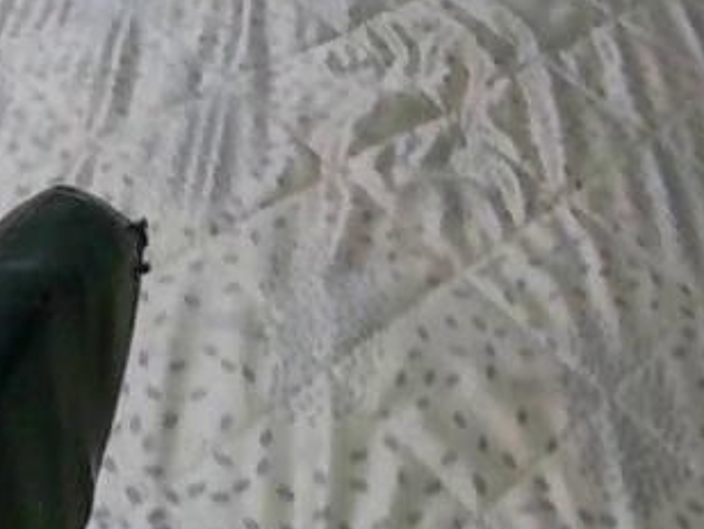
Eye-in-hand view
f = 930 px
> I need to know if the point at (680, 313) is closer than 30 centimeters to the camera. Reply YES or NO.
NO
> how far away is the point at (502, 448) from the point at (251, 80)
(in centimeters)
26.9
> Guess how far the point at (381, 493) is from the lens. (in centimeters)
41.2
